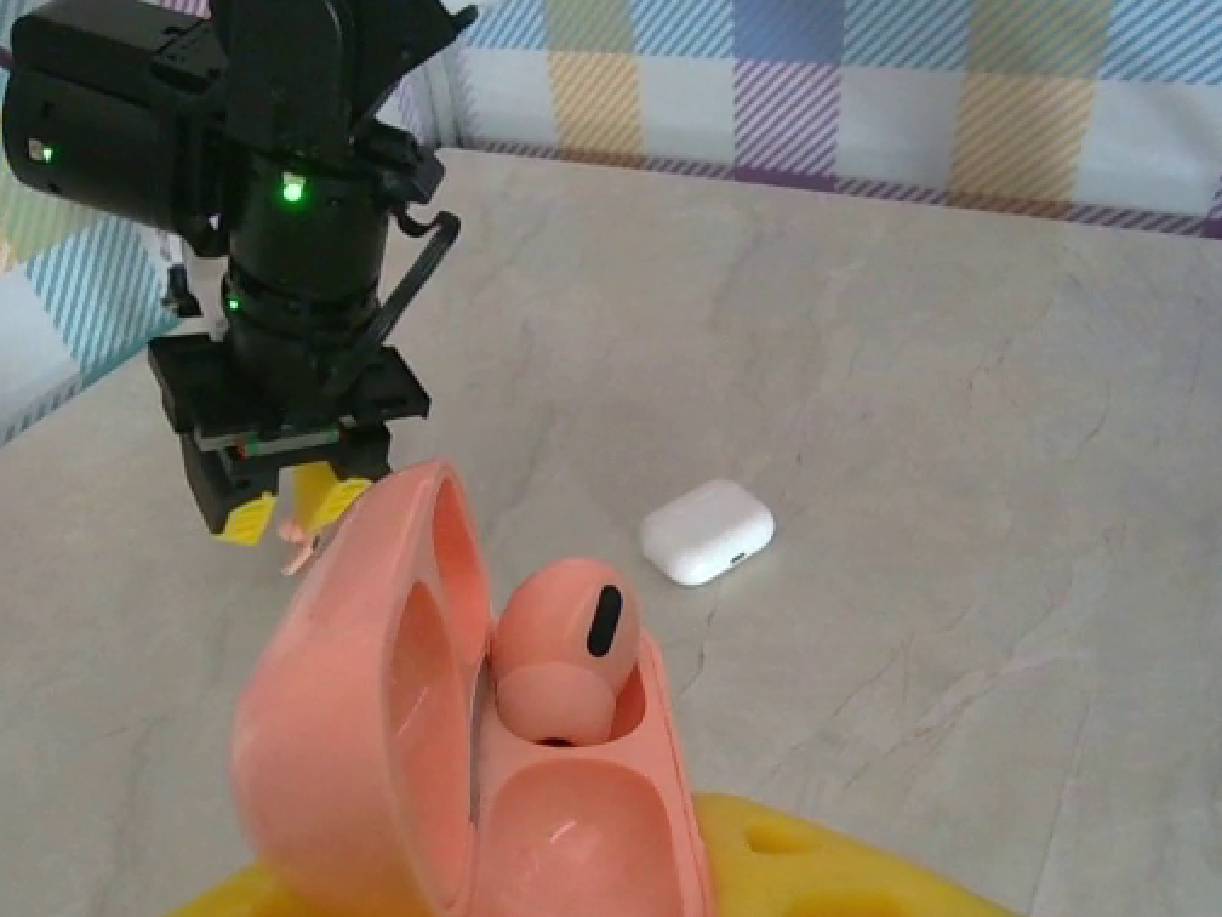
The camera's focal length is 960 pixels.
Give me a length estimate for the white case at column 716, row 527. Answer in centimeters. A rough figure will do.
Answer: 6 centimeters
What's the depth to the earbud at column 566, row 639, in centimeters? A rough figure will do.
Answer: 9 centimeters
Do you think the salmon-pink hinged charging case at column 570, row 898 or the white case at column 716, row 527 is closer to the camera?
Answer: the salmon-pink hinged charging case
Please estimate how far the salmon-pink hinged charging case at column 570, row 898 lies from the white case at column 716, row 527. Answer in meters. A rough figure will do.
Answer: 0.37 meters
